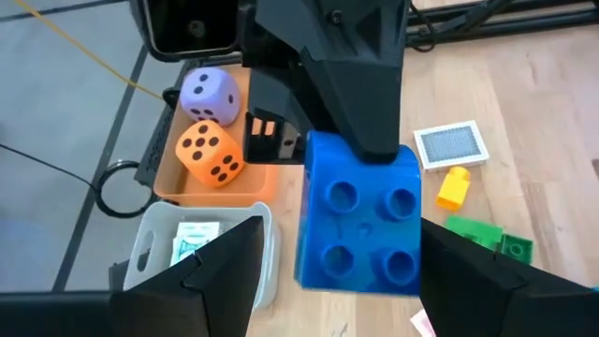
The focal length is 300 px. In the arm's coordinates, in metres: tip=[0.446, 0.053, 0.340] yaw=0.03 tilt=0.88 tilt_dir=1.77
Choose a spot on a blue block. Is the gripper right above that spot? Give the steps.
Blue block: at (360, 215)
Spot straight below the gripper: (329, 224)
Gap right in the image: about 0.012 m
Gap up in the image: about -0.007 m (measured parallel to the ground, though from here the point appears above the landing spot)
Image right, in the arm's axes = (cos(yaw), sin(yaw)) = (cos(0.03), sin(0.03)) = (1.000, 0.030)
Image up, in the arm's axes = (-sin(yaw), cos(yaw)) = (-0.030, 1.000)
Move = gap right * image right + gap up * image up = 0.012 * (1.000, 0.030) + (-0.007) * (-0.030, 1.000) = (0.012, -0.007) m
New position = tip + move = (0.446, 0.053) + (0.012, -0.007) = (0.458, 0.046) m
Distance to move = sqrt(0.012^2 + (-0.007)^2) = 0.014 m
Lined up (within 0.02 m)? 0.014 < 0.02, so yes
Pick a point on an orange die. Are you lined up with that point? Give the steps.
Orange die: at (211, 153)
Spot straight below the gripper: (329, 224)
Gap right in the image: about -0.200 m
Gap up in the image: about 0.208 m
Image right, in the arm's axes = (cos(yaw), sin(yaw)) = (cos(0.03), sin(0.03)) = (1.000, 0.030)
Image up, in the arm's axes = (-sin(yaw), cos(yaw)) = (-0.030, 1.000)
Move = gap right * image right + gap up * image up = -0.200 * (1.000, 0.030) + 0.208 * (-0.030, 1.000) = (-0.206, 0.202) m
New position = tip + move = (0.446, 0.053) + (-0.206, 0.202) = (0.240, 0.255) m
Distance to move = sqrt((-0.206)^2 + 0.202^2) = 0.289 m
Lined up (within 0.02 m)? 0.289 >= 0.02, so no
